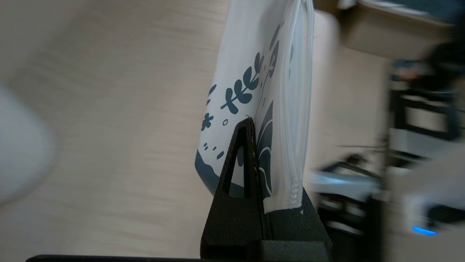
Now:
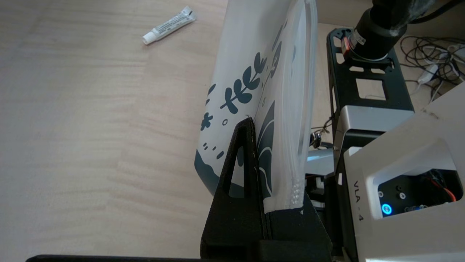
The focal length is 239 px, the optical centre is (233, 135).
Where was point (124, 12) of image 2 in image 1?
[223, 14]
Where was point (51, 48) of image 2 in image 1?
[167, 32]
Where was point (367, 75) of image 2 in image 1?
[425, 106]
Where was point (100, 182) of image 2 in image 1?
[191, 134]
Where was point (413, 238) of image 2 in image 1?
[455, 251]
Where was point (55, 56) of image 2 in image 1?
[169, 38]
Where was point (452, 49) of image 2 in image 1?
out of view
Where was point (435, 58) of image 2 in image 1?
out of view
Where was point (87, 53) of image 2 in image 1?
[192, 40]
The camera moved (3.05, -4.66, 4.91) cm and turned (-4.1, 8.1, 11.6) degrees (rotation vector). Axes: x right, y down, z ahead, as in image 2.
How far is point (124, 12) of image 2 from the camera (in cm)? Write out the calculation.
Match in image 1: (223, 14)
Lens distortion: small
Corrected for the turn = (223, 14) rotated by (4.1, -8.1, -11.6) degrees = (160, -3)
Shift in x = 160 − 124 = 36 px
Pixels from centre = 160 − 233 = -73 px
Depth = (focal length × move right − pixels from centre × move ahead) ÷ shift = (239 × 3.05 − (-73) × 4.91) ÷ 36 = (728.95 − (-358.43)) ÷ 36 = 1087.38 ÷ 36 = 30.2 cm
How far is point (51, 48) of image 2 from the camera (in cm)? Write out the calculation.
Match in image 1: (167, 32)
Lens distortion: small
Corrected for the turn = (167, 32) rotated by (4.1, -8.1, -11.6) degrees = (103, 25)
Shift in x = 103 − 51 = 52 px
Pixels from centre = 103 − 233 = -130 px
Depth = (focal length × move right − pixels from centre × move ahead) ÷ shift = (239 × 3.05 − (-130) × 4.91) ÷ 52 = (728.95 − (-638.3)) ÷ 52 = 1367.25 ÷ 52 = 26.3 cm
